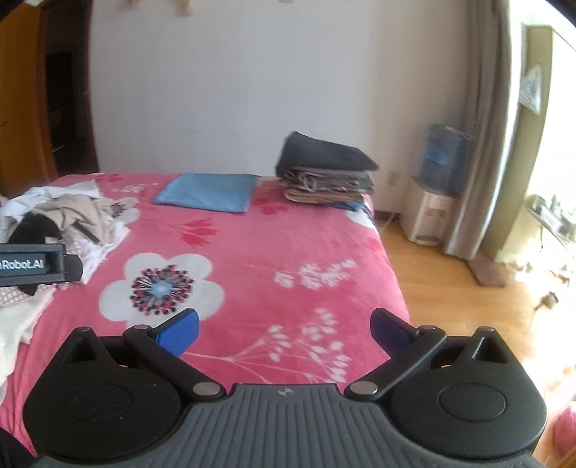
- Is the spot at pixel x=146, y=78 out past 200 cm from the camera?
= No
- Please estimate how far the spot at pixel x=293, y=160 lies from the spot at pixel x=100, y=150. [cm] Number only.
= 177.5
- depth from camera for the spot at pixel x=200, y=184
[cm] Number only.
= 82.7
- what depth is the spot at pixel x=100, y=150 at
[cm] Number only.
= 158.7
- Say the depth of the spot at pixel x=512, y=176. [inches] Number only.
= 45.2
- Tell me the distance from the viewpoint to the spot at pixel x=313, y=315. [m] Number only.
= 0.438
